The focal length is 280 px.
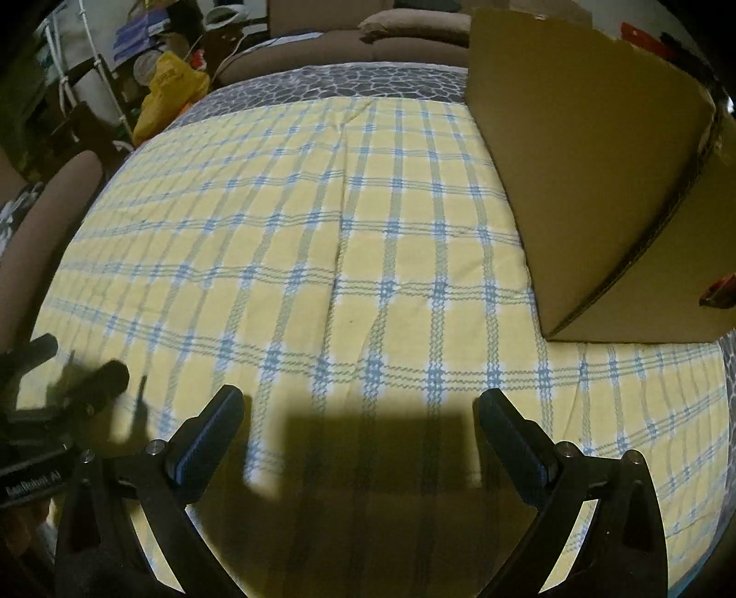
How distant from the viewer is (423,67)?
15.12 inches

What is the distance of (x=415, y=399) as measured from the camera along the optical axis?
120 millimetres

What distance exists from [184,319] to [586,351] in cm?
23.5

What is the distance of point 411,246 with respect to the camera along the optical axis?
6.37 inches

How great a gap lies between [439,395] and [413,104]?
32.0 centimetres

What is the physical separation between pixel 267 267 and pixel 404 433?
0.116m

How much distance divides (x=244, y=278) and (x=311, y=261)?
0.041m

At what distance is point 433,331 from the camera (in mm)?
135

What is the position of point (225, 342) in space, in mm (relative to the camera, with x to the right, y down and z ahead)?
(-72, 19, 136)

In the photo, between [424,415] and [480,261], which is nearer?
[424,415]

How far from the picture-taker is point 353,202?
0.606 feet

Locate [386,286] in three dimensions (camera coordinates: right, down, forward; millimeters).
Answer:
(13, -10, 149)

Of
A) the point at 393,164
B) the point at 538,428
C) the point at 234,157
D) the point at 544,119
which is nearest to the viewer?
the point at 538,428

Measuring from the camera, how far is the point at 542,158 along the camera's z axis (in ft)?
0.384

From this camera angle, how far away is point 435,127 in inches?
9.46

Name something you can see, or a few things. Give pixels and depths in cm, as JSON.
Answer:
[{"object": "cardboard box", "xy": [584, 175], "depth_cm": 8.1}, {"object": "yellow checked cloth", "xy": [299, 221], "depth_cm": 17.6}]

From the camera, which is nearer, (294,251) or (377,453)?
(377,453)

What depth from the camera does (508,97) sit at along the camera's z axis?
0.473ft
